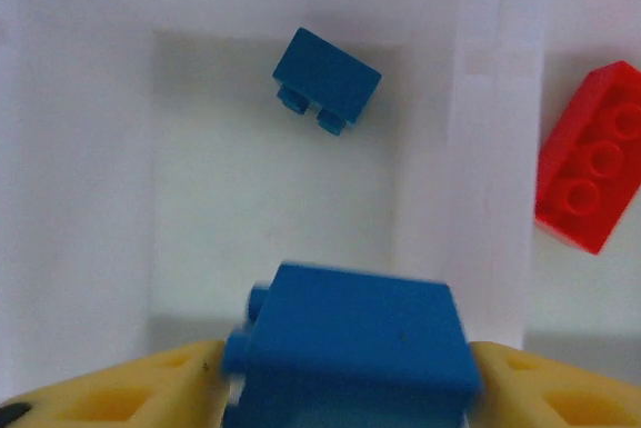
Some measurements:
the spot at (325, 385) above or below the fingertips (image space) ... below
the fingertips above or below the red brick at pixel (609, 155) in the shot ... below
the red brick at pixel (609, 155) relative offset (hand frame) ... right 96 millimeters, then up 9 millimeters, then forward 79 millimeters
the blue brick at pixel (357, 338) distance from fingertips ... 22 millimeters
